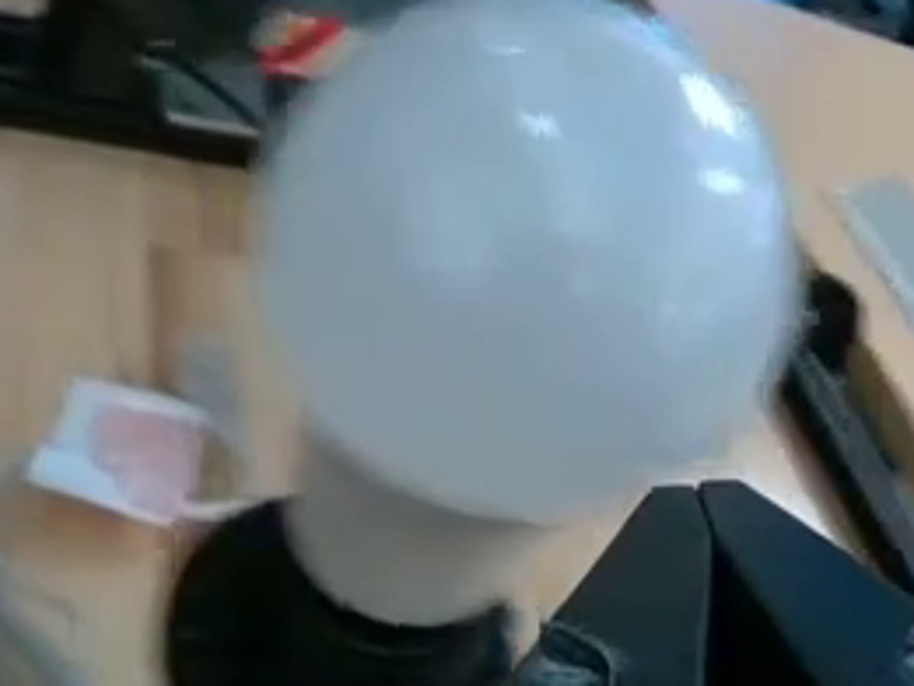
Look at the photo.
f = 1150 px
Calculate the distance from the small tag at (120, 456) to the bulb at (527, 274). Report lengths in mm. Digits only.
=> 359
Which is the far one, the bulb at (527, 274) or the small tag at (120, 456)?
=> small tag
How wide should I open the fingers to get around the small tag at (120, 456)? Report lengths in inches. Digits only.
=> 2.1
